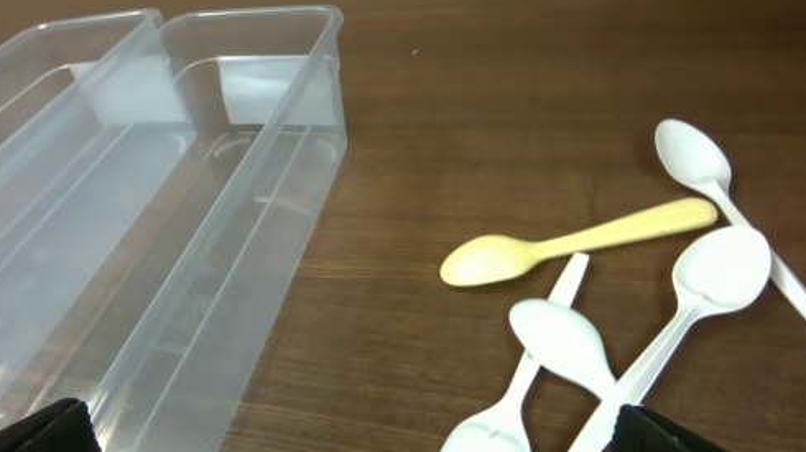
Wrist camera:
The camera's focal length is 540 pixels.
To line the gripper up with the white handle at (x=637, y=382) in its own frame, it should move 12.4 cm right and 8.4 cm down.
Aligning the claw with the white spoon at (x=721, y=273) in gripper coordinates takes 18.2 cm right and 5.6 cm down.
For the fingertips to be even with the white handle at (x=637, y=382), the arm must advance 11.3 cm.
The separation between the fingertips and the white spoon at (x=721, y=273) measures 24.9 cm.
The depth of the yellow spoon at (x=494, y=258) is 28.8 cm.
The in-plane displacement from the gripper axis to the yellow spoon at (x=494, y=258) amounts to 7.6 cm right and 6.1 cm down.
